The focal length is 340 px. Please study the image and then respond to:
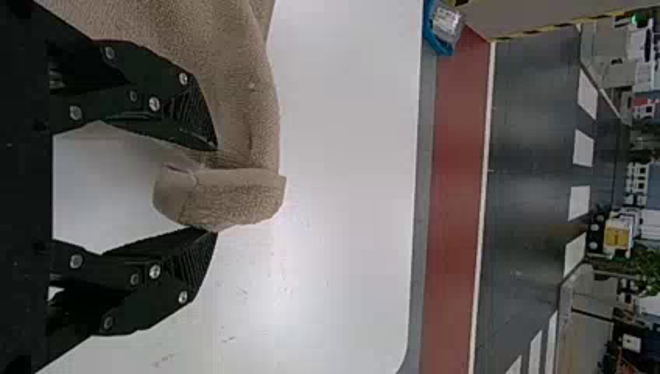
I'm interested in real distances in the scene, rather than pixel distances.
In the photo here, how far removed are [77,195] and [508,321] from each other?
4.08 meters

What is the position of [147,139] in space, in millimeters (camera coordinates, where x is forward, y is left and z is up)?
(215, 120, 29)

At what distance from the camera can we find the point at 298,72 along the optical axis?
304mm

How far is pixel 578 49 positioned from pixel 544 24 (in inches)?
150.05

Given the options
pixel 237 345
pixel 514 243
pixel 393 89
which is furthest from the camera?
pixel 514 243

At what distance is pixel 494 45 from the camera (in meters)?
2.71

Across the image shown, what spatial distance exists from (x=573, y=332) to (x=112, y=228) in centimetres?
782.6

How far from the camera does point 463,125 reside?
2376mm

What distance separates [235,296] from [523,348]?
15.613ft

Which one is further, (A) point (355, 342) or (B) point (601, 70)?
(B) point (601, 70)

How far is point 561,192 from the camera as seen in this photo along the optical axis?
488.9cm

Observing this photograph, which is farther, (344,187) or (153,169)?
(344,187)

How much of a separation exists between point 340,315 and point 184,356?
0.17 m

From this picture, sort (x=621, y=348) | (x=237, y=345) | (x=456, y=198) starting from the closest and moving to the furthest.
(x=237, y=345), (x=456, y=198), (x=621, y=348)

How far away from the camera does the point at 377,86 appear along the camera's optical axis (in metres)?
0.39

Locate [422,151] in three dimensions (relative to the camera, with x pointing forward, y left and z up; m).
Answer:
(2.001, -0.518, 0.199)

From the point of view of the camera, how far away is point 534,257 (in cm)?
407.5

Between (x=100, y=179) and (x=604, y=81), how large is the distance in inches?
334.15

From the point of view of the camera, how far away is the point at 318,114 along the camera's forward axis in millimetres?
324

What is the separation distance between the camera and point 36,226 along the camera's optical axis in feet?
0.39

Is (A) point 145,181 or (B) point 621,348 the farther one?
(B) point 621,348

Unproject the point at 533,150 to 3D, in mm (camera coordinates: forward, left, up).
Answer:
(3693, -2178, 387)

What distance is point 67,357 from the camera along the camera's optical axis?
19.5cm
